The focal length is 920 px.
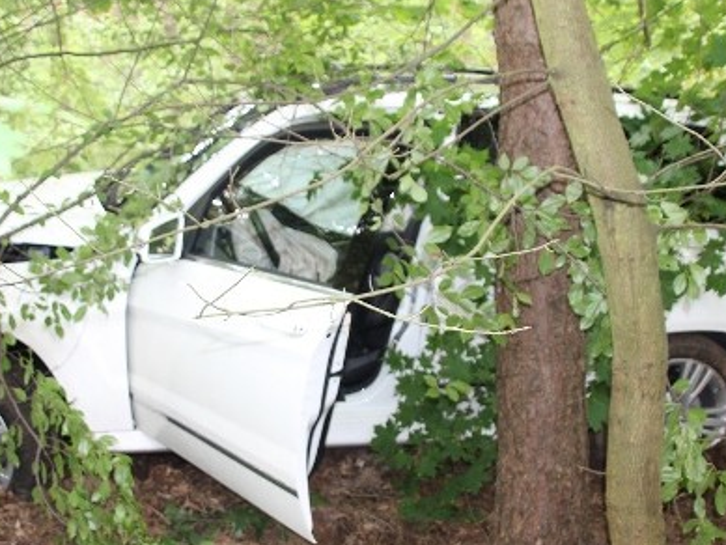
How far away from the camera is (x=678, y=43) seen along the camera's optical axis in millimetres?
4064

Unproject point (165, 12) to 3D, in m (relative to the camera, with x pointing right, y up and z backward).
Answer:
(-0.88, 1.16, -4.09)

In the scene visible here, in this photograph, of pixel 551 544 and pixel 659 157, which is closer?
pixel 551 544

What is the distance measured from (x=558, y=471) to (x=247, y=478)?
1.13m

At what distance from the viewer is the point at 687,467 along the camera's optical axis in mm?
2368

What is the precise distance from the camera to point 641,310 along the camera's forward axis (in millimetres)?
2243

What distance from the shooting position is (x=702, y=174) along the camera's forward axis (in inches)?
154

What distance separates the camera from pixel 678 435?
7.90 ft

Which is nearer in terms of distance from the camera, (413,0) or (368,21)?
(368,21)

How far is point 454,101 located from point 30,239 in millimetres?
1784

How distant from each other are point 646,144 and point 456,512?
1692 mm

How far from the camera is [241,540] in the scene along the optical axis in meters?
3.67

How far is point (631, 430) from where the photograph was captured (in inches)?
89.5

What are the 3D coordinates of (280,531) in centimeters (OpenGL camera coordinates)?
(-34, -107, -378)

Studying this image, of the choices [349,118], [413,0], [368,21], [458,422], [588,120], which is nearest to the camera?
[588,120]

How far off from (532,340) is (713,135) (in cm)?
134

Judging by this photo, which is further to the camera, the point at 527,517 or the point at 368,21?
the point at 368,21

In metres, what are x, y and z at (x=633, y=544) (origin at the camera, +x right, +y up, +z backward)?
(0.68, -0.69, -2.33)

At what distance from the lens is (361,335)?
13.4 feet

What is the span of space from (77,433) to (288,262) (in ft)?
3.91

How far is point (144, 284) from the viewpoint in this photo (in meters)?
3.75

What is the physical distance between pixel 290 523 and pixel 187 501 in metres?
0.96

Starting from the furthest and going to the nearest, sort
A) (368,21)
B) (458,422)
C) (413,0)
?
(413,0)
(368,21)
(458,422)
